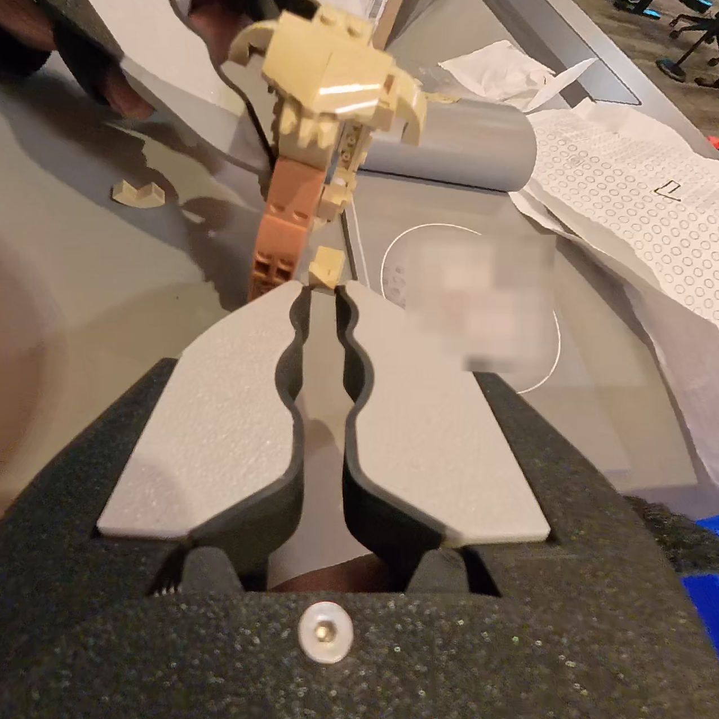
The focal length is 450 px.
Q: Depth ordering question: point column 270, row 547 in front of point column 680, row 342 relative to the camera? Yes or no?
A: Yes
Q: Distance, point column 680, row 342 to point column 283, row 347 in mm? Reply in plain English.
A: The distance from point column 680, row 342 to point column 283, row 347 is 266 millimeters.
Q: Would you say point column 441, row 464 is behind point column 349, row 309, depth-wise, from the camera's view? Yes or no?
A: No
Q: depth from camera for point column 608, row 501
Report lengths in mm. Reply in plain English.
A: Point column 608, row 501 has a depth from the camera of 74 millimeters.
